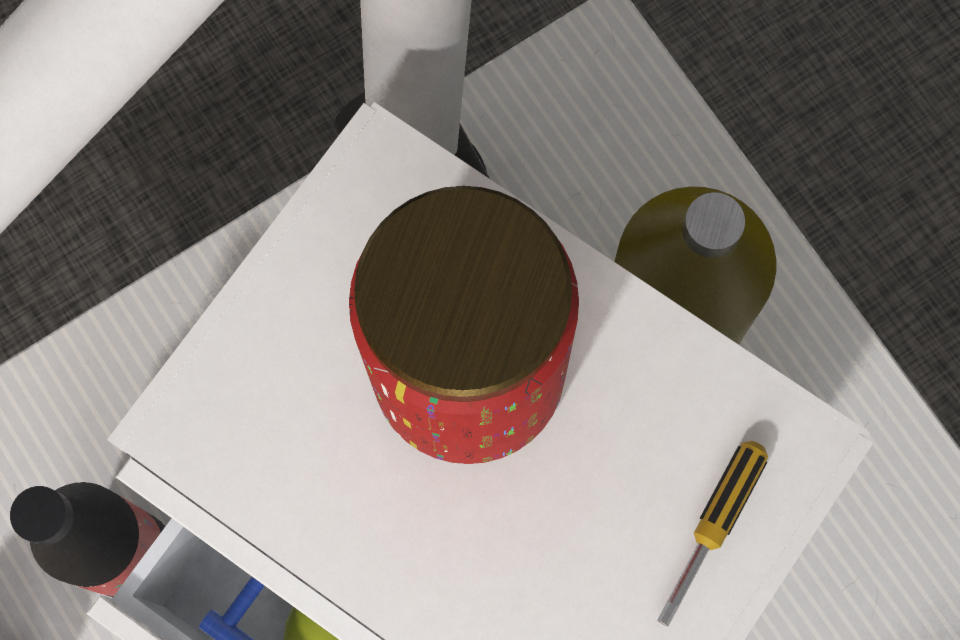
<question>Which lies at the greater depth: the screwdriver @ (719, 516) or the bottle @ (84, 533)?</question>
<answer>the bottle</answer>
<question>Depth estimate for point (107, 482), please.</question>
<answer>approximately 112.0 cm</answer>
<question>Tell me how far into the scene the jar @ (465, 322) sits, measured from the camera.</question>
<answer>approximately 61.6 cm</answer>
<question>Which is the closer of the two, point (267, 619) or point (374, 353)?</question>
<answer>point (374, 353)</answer>
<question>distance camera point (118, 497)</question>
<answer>approximately 98.0 cm</answer>
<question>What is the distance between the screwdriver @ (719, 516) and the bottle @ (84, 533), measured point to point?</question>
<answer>approximately 38.1 cm</answer>
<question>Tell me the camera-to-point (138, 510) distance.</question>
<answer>approximately 102.7 cm</answer>
